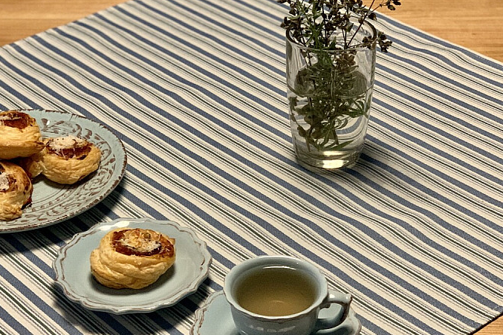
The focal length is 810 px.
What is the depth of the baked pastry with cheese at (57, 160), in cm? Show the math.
Edge pixels: (26, 158), (94, 172)
True size ≈ 9.0 cm
Size in pixels = √((94 - 26)² + (172 - 158)²) = 69 px
Distance = focal length × true size / size in pixels = 810 × 9.0 / 69 = 105.7 cm
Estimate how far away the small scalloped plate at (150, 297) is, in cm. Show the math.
Edge pixels: (52, 266), (209, 266)
True size ≈ 17.4 cm
Size in pixels = 209 - 52 = 157 px
Distance = focal length × true size / size in pixels = 810 × 17.4 / 157 = 89.8 cm
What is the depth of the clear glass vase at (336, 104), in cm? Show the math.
Edge pixels: (369, 23), (307, 165)
True size ≈ 20.2 cm
Size in pixels = √((369 - 307)² + (165 - 23)²) = 155 px
Distance = focal length × true size / size in pixels = 810 × 20.2 / 155 = 105.6 cm
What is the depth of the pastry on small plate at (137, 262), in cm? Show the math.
Edge pixels: (89, 258), (175, 258)
True size ≈ 9.2 cm
Size in pixels = 175 - 89 = 86 px
Distance = focal length × true size / size in pixels = 810 × 9.2 / 86 = 86.7 cm
